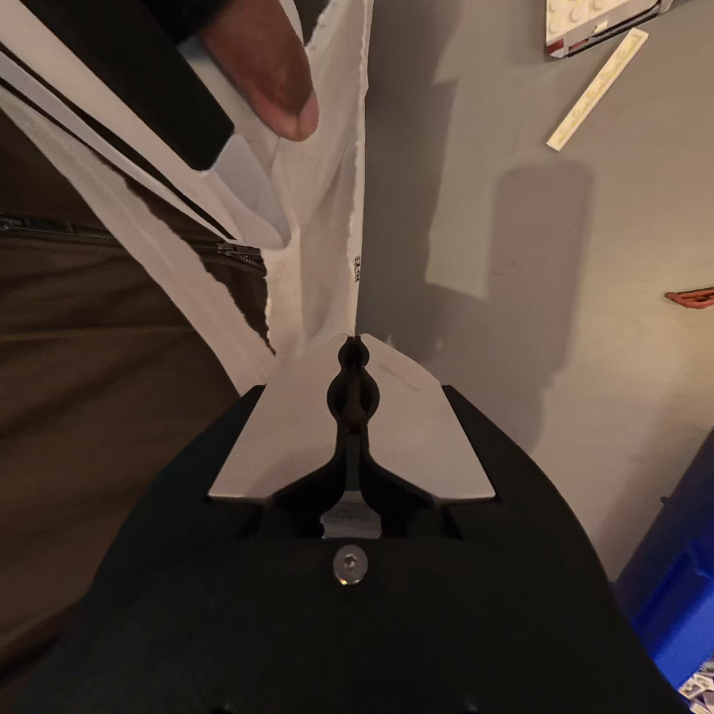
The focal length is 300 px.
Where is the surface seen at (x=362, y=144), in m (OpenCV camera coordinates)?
(0.002, -0.086, 0.121)

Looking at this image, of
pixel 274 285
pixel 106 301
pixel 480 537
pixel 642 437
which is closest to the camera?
pixel 480 537

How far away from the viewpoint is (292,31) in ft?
0.23

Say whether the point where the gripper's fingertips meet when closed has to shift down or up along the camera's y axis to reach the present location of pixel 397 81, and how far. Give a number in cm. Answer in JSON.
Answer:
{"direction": "up", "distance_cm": 18.1}

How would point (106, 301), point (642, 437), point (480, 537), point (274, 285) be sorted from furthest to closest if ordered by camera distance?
point (106, 301), point (642, 437), point (274, 285), point (480, 537)

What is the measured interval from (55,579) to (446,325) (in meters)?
0.29

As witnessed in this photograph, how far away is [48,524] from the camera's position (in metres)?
0.17

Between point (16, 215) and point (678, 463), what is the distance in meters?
0.40

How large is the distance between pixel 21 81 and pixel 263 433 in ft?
0.35

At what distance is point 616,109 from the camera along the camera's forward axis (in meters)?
0.15

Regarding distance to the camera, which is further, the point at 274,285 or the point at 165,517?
the point at 274,285

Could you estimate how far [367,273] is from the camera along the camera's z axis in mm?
259

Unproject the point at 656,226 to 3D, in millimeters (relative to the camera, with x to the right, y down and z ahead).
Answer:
(151, -66, 151)

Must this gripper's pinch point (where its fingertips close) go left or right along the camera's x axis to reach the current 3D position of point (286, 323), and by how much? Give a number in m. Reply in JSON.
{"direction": "left", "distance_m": 0.033}

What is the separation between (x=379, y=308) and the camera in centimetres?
26.1

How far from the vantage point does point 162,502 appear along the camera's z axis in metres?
0.06

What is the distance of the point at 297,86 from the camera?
7.8 centimetres

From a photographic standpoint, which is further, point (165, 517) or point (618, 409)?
point (618, 409)

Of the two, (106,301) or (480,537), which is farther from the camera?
(106,301)

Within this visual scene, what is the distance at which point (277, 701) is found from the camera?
37mm

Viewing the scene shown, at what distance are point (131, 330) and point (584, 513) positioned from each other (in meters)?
0.33

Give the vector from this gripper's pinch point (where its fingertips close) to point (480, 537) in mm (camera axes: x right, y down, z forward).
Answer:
(24, 43, -87)

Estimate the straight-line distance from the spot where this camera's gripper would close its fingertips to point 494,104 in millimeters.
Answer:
167

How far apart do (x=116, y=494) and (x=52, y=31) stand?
225mm

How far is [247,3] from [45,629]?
288mm

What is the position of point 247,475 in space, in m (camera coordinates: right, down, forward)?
(-0.025, 0.027, 0.068)

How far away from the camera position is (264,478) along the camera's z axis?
68 millimetres
